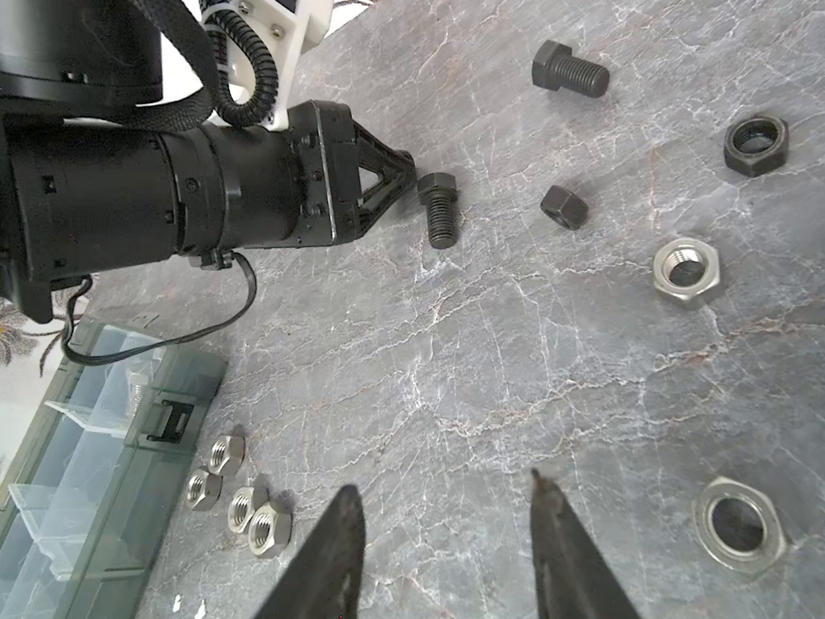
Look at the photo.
Would pushing the small black nut at (564, 206) to the left, as seen from the camera, move it toward the black screw at (438, 211)?
yes
Suppose the picture is rotated 360 degrees. Which side of the gripper would the thin silver nut at (740, 526) then be on, left or right?
right
If you sort the black screw at (438, 211) and the silver hex nut at (686, 272) by x ascending, which is at index 0, the black screw at (438, 211) or the silver hex nut at (686, 272)?
the black screw
Considering only the thin silver nut at (740, 526) and the black screw at (438, 211), is the thin silver nut at (740, 526) in the foreground or the background?
the foreground
If the camera may only move in a straight line, which of the silver hex nut at (686, 272) or the black screw at (438, 211) is the longer trip to bump?
the black screw
